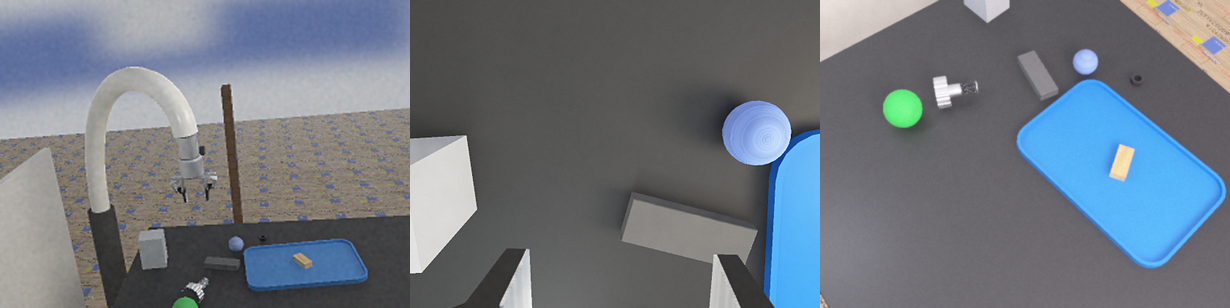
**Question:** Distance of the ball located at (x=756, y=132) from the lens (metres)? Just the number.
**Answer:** 0.227

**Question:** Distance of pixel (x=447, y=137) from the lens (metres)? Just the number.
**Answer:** 0.261

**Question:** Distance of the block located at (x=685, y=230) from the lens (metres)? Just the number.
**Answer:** 0.266

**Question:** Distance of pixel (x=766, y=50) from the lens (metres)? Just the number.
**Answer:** 0.254

